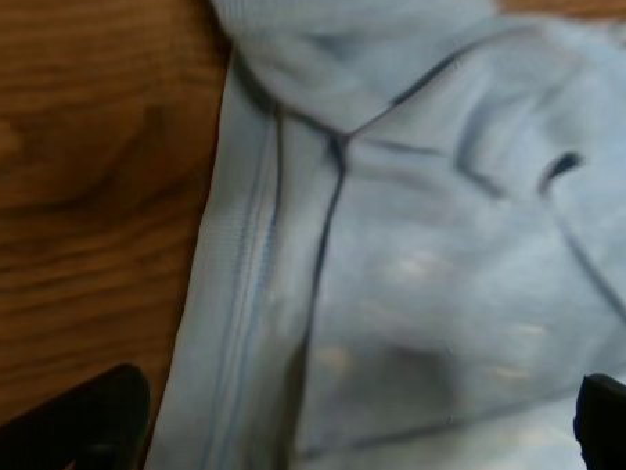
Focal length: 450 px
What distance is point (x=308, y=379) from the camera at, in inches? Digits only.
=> 5.5
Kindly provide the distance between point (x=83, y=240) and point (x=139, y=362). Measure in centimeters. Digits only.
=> 4.2
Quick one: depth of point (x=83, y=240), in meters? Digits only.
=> 0.144
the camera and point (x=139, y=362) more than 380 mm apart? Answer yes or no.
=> no
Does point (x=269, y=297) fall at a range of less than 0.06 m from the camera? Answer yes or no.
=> no
